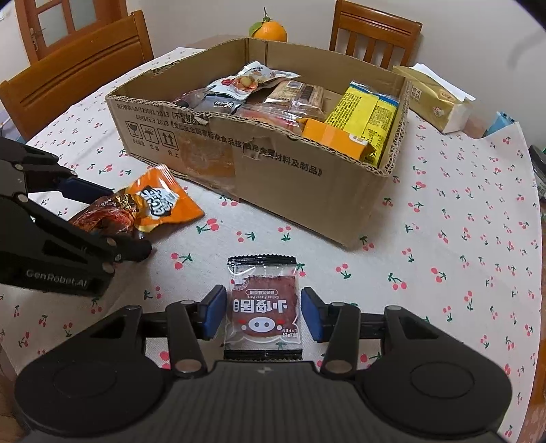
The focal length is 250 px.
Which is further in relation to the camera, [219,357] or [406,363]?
[219,357]

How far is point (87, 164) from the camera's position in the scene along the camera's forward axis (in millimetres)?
239

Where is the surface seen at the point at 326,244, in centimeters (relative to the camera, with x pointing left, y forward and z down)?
(-4.7, 18.9, 0.8)

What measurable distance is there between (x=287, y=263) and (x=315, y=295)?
0.056 m

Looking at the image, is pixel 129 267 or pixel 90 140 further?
pixel 90 140

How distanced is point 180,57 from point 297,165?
49.6cm

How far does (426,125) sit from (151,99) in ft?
1.252

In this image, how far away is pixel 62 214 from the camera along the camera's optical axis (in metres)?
0.199

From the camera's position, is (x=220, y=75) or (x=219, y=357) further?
(x=220, y=75)

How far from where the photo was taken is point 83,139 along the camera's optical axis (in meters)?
0.270

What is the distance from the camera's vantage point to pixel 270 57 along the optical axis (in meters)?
0.318

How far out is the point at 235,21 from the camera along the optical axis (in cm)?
104.6

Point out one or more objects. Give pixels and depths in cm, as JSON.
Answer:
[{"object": "red pork slice", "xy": [261, 310], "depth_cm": 15.5}, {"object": "tissue pack", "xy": [433, 99], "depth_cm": 27.9}, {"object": "box", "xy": [307, 177], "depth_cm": 14.9}]

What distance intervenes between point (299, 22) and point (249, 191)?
4.087 feet

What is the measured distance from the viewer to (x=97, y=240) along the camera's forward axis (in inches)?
4.67

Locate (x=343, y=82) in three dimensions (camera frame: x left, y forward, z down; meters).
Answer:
(-0.111, 0.298, -0.211)

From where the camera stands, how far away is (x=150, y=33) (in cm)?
131.1

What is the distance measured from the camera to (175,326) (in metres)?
0.077
